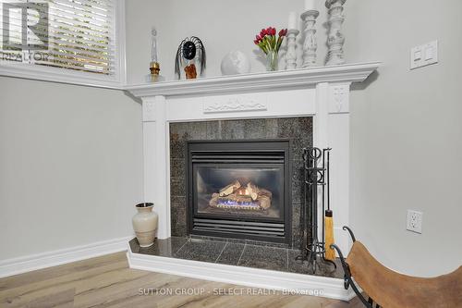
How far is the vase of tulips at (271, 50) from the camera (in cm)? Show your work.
Edge pixels: (282, 28), (270, 70)
Actual span ≈ 33.5 cm
Apparent span = √((282 − 270)² + (70 − 28)²) = 44 px
Focal length ≈ 220 px
Depth = focal length × actual span ÷ apparent span = 220 × 33.5 ÷ 44 = 167.5 cm
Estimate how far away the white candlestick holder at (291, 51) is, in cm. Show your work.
Edge pixels: (293, 28), (290, 69)
Actual span ≈ 31.0 cm
Apparent span = √((293 − 290)² + (69 − 28)²) = 41 px
Depth = focal length × actual span ÷ apparent span = 220 × 31.0 ÷ 41 = 166.3 cm
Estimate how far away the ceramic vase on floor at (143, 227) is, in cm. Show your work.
Edge pixels: (145, 201), (145, 247)
Actual span ≈ 36.8 cm
Apparent span = 247 − 201 = 46 px
Depth = focal length × actual span ÷ apparent span = 220 × 36.8 ÷ 46 = 176.0 cm
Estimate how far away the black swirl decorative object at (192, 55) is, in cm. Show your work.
Edge pixels: (190, 36), (190, 79)
Actual span ≈ 38.4 cm
Apparent span = 79 − 36 = 43 px
Depth = focal length × actual span ÷ apparent span = 220 × 38.4 ÷ 43 = 196.5 cm
